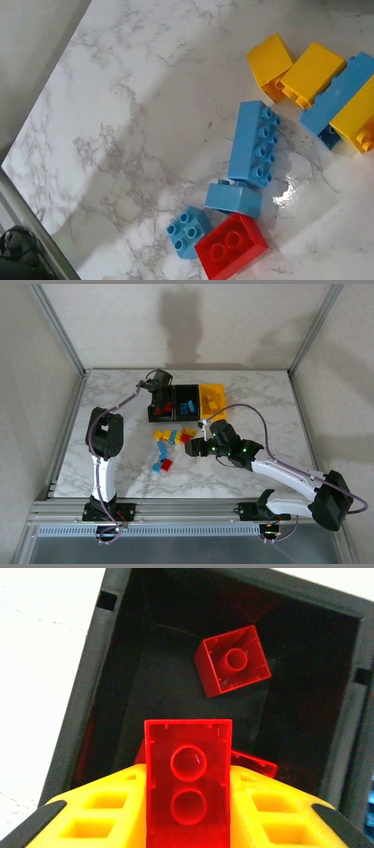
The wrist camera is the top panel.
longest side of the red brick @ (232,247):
5 centimetres
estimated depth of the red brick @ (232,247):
26 centimetres
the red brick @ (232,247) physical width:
4 centimetres
